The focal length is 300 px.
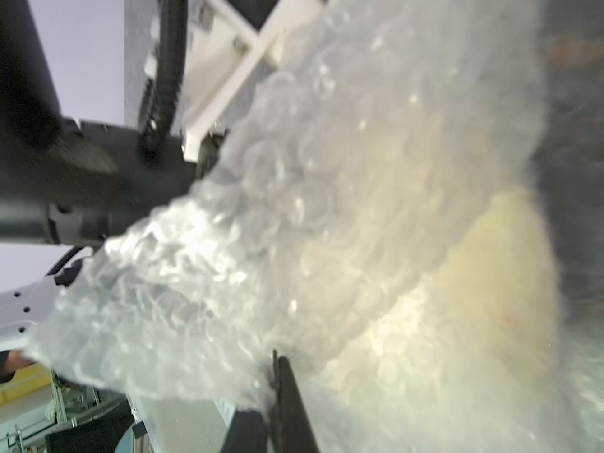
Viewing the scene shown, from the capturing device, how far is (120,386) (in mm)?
79

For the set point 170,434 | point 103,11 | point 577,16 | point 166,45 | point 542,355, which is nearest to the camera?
point 166,45

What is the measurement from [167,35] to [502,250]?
0.540 ft

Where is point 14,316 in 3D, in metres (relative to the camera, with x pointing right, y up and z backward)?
(-0.302, -0.088, -0.286)

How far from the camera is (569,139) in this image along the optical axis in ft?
0.433

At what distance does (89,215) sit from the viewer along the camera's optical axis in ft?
0.351

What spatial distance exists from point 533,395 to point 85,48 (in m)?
0.637

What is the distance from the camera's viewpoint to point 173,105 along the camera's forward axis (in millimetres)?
107

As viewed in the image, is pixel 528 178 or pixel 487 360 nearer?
pixel 528 178

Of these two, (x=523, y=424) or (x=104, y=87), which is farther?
(x=104, y=87)

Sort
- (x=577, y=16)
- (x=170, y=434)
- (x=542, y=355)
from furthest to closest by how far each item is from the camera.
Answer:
(x=170, y=434)
(x=542, y=355)
(x=577, y=16)

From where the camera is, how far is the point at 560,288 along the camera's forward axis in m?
0.143

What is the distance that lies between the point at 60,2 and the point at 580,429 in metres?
0.666

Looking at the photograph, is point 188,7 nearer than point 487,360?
Yes

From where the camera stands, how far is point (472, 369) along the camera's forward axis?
171mm

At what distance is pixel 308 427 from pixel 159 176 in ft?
0.326

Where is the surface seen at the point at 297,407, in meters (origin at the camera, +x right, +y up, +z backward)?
(-0.002, -0.040, -0.076)

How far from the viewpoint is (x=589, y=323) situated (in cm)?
13.9

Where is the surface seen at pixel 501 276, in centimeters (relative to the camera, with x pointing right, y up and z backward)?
(9.0, -2.1, -15.5)

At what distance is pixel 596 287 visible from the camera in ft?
0.445

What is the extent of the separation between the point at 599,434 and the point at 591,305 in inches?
1.95

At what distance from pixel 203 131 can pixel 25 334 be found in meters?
0.333

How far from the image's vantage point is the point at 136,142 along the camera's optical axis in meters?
0.119
